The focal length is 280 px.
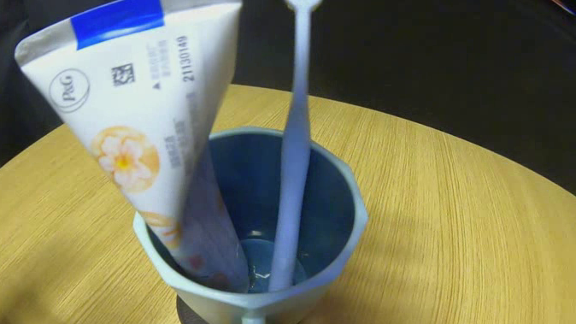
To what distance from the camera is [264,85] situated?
450 mm

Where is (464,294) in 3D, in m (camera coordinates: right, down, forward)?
(0.144, 0.103, 0.157)

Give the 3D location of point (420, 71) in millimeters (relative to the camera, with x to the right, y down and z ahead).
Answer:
(179, -147, 321)

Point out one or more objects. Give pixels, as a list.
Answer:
- cup [252, 232]
- coaster [195, 321]

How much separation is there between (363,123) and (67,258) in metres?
0.366

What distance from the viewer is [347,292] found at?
15.9cm

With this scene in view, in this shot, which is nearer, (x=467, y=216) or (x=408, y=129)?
(x=467, y=216)

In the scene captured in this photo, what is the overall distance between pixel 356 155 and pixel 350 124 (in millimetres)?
71

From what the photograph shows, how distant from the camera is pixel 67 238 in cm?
17.9

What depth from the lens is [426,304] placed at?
0.151m

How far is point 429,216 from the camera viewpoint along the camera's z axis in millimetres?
220

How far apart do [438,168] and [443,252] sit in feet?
0.413

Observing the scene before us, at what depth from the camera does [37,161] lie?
27.2 centimetres

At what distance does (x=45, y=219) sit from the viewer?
19.4 cm

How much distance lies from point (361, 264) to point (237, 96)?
1.130ft

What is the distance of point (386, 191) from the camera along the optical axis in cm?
24.2

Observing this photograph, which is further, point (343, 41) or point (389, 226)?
point (343, 41)

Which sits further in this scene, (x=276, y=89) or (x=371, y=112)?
(x=276, y=89)
